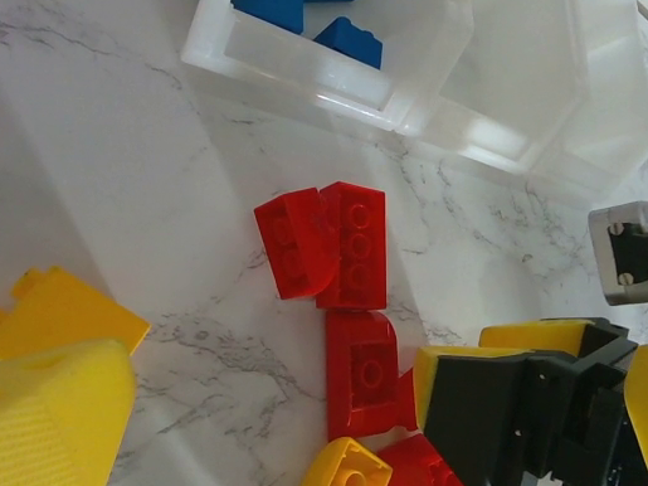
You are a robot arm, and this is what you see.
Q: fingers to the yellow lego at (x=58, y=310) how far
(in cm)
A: The distance separating the yellow lego at (x=58, y=310) from the fingertips is 12.3 cm.
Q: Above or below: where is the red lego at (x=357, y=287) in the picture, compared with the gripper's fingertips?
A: In the picture, the red lego at (x=357, y=287) is above the gripper's fingertips.
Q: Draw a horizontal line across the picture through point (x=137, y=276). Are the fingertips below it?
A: Yes.
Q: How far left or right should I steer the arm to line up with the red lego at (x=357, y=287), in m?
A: The lateral move that lines the hand up with the red lego at (x=357, y=287) is 0.012 m to the left.
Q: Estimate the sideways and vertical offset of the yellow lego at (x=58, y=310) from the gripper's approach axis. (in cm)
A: The sideways and vertical offset from the gripper's axis to the yellow lego at (x=58, y=310) is 10.5 cm to the left and 3.4 cm down.
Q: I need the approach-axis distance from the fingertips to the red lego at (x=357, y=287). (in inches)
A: The forward distance from the fingertips along the approach axis to the red lego at (x=357, y=287) is 5.1 in.
